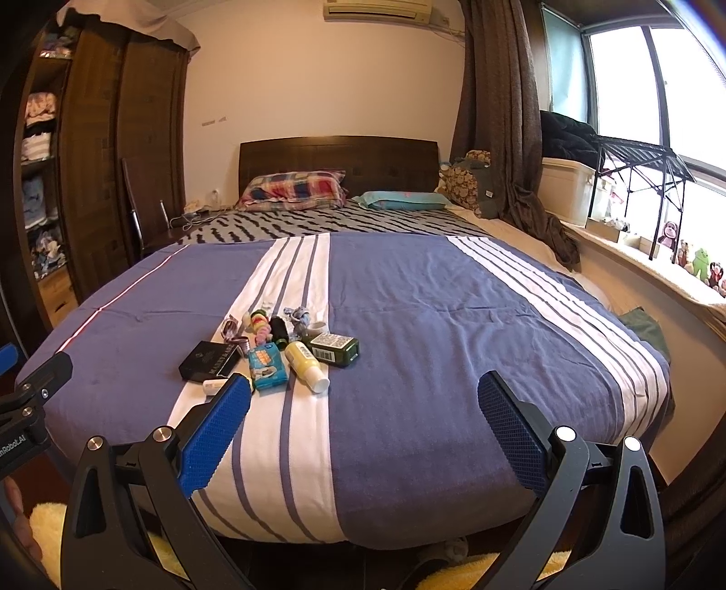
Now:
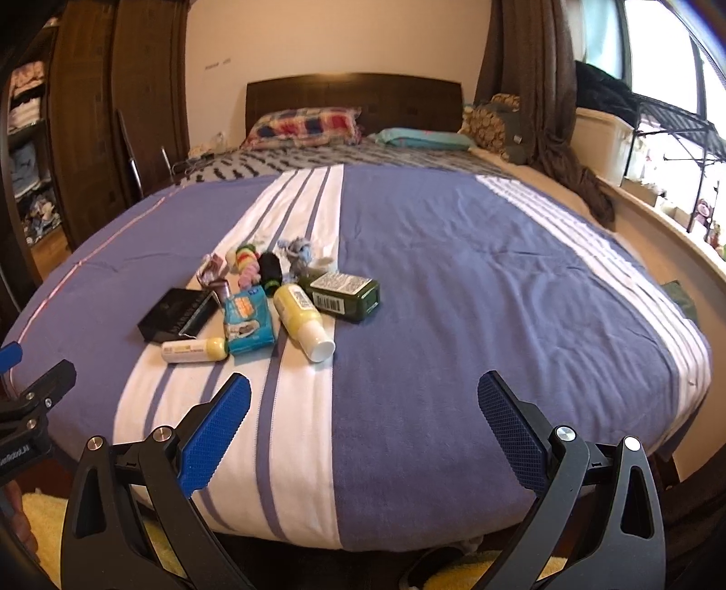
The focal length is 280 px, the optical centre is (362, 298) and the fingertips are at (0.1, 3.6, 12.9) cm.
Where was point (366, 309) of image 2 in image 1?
[350, 358]
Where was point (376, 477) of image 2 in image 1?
[360, 461]
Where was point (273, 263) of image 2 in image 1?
[280, 325]
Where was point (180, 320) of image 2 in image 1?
[215, 365]
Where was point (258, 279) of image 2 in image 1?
[271, 337]
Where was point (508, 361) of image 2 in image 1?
[451, 390]
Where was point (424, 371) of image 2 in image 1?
[390, 397]
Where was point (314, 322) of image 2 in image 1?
[315, 367]
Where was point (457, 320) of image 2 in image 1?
[415, 364]
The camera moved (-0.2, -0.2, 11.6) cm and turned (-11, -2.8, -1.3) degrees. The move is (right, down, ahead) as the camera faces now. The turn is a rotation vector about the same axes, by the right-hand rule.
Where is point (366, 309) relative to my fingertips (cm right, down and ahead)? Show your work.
Match in image 1: (350, 358)
Lens distortion: small
With the camera's turn undone = (350, 358) rotated by (11, 2.8, 1.3) degrees = (363, 303)
Disparity in y = 303 − 309 = -6 px, too small to triangulate
Depth ≈ 25.0 cm
Right of the camera = (x − centre x) × depth ÷ focal length = (366 − 362) × 25.0 ÷ 280 = 0.4 cm
Down from the camera = (y − centre y) × depth ÷ focal length = (309 − 298) × 25.0 ÷ 280 = 1.0 cm
Offset = (right, down, depth) − fingertips = (0.4, 1.0, 25.0) − (0.1, 3.6, 12.9) = (0.3, -2.6, 12.1) cm
Is that point where the fingertips would close? no
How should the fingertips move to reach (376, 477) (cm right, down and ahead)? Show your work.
Match in image 1: (360, 461)
Lens distortion: noticeable, but triangulation still works here
With the camera's turn undone = (360, 461) rotated by (11, 2.8, 1.3) degrees = (371, 396)
Disparity in y = 396 − 477 = -81 px
Pixels from centre = 396 − 298 = 98 px
Depth = (focal length × move down − pixels from centre × move ahead) ÷ disparity = (280 × (-0.2) − 98 × 11.6) ÷ (-81) = (-56 − 1136.8) ÷ (-81) = -1192.8 ÷ (-81) = 14.7 cm
Right of the camera ≈ 0.9 cm
Down from the camera ≈ 11.0 cm
Offset = (right, down, depth) − fingertips = (0.9, 11.0, 14.7) − (0.1, 3.6, 12.9) = (0.8, 7.4, 1.8) cm
Is that point where the fingertips would close? no
